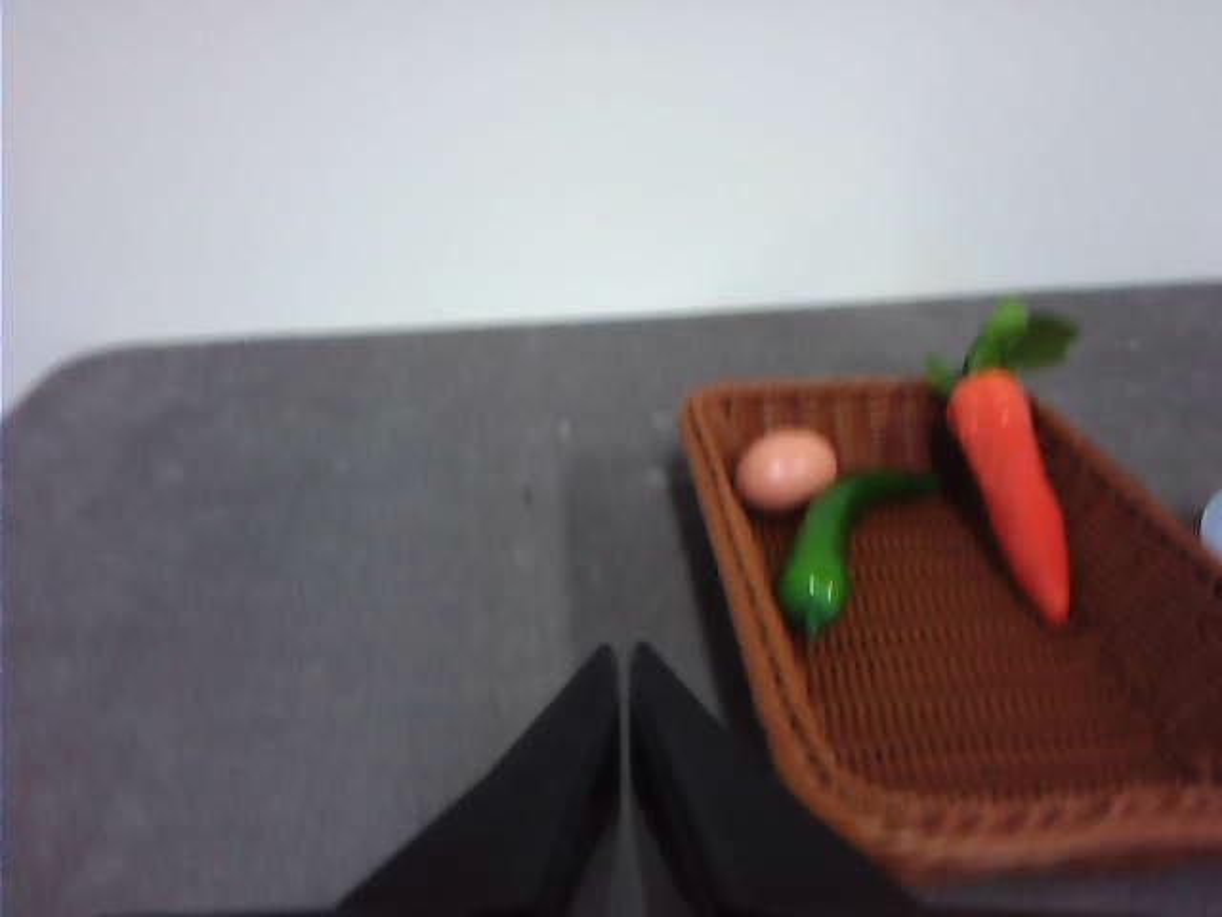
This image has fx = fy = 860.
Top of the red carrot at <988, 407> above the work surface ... 4.0 inches
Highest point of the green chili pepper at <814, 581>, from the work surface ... 1.8 inches
